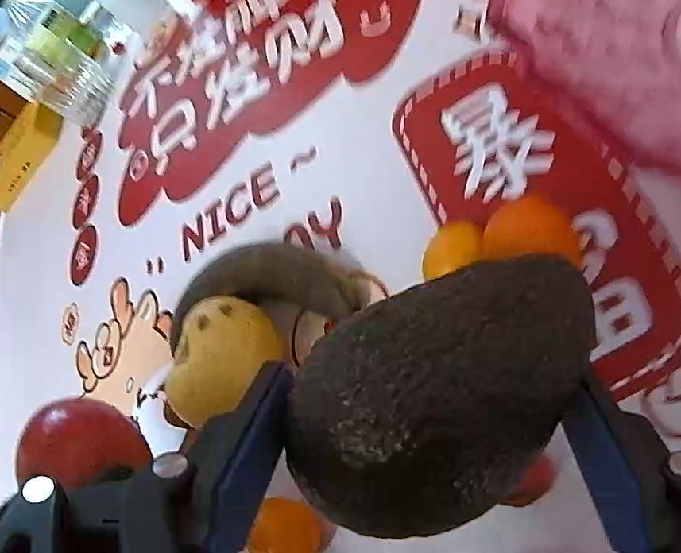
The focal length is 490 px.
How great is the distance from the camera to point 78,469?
0.15m

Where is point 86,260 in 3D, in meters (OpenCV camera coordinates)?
(-0.251, -0.011, 0.430)

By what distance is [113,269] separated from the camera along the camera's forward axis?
39.6cm

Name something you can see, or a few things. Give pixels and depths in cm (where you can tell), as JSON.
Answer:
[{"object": "dark avocado", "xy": [441, 392], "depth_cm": 8.6}, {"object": "small reddish fruit", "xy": [536, 480]}]

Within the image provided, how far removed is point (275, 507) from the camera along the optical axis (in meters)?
0.22

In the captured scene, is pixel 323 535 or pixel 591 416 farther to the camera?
pixel 323 535

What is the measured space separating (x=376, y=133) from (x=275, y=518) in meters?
0.22

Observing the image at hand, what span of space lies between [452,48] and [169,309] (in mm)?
263

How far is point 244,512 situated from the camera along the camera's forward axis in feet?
0.27

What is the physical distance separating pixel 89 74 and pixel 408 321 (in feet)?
1.93

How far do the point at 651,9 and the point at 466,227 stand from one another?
0.567 feet

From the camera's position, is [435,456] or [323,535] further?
[323,535]

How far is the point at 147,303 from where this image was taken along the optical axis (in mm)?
356

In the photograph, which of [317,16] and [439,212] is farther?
[317,16]

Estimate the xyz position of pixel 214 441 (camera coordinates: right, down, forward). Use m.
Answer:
(-0.025, 0.031, 0.087)

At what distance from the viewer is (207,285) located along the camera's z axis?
0.28 meters

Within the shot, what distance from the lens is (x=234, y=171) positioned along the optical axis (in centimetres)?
34.3

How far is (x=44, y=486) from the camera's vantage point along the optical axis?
7.1 centimetres
